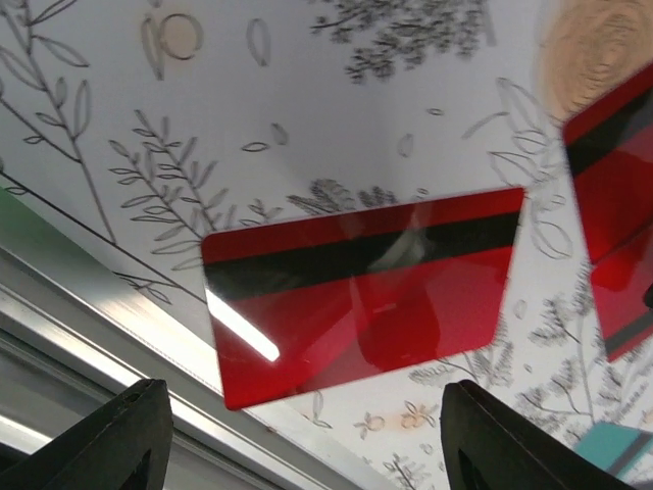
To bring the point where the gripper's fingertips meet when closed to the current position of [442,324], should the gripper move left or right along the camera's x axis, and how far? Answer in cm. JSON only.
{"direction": "right", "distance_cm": 3.8}

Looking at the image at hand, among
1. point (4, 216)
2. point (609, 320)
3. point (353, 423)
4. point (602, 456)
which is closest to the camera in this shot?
point (4, 216)

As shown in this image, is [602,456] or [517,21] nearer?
[517,21]

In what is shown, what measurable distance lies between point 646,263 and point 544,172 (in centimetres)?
6.4

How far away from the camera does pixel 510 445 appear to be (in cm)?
6.6

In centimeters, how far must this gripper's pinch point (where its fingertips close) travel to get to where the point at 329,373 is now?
3.0

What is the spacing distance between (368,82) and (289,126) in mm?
19

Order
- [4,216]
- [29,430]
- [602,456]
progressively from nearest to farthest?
1. [4,216]
2. [29,430]
3. [602,456]

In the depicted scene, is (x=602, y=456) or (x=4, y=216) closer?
(x=4, y=216)

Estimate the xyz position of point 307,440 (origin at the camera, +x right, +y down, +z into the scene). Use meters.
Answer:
(-0.006, 0.060, 0.135)

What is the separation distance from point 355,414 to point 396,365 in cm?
2.1

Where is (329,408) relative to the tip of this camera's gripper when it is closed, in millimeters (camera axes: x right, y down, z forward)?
(5, 15, 37)

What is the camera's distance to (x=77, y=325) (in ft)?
0.31

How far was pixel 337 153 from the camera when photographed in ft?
0.32

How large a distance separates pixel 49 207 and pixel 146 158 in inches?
0.81

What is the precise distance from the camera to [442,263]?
12.1cm

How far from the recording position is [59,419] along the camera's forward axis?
0.10 metres

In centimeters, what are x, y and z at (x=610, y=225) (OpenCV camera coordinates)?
(8.5, -0.6, 13.7)

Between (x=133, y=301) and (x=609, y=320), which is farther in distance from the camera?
(x=609, y=320)

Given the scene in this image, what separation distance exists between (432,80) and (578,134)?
47 millimetres

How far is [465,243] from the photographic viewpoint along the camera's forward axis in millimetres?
120

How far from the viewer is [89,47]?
0.237ft

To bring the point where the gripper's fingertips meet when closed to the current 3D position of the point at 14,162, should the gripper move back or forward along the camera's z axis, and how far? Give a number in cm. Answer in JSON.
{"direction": "back", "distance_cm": 2.0}

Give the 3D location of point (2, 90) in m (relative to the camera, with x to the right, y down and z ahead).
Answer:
(-0.055, -0.026, 0.070)

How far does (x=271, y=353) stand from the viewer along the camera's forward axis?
0.12m

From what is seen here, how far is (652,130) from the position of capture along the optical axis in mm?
125

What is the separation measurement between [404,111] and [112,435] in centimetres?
8.3
